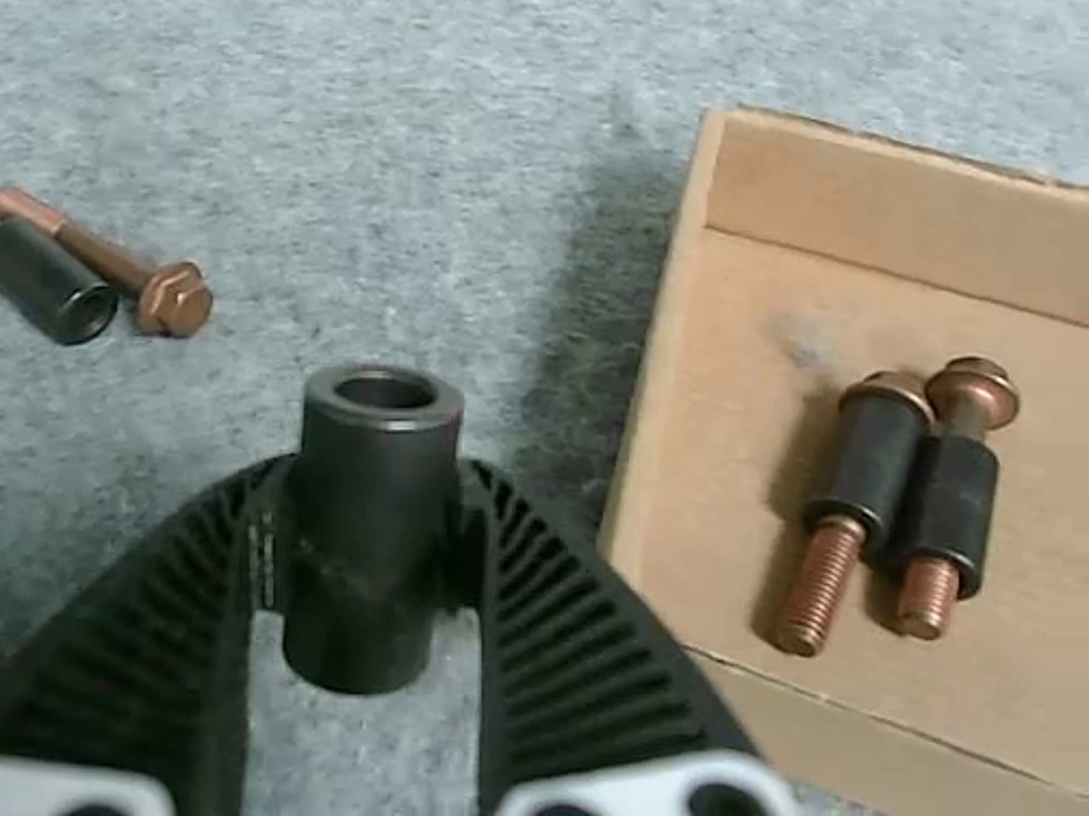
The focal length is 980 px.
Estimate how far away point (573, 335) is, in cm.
25.4
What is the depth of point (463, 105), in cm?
32.0
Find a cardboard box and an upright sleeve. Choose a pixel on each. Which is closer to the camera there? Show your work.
Cardboard box: pixel (788, 179), depth: about 26.4 cm
Upright sleeve: pixel (376, 437), depth: about 11.4 cm
Depths: 11.4 < 26.4
Closer: upright sleeve
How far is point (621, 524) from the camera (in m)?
0.169
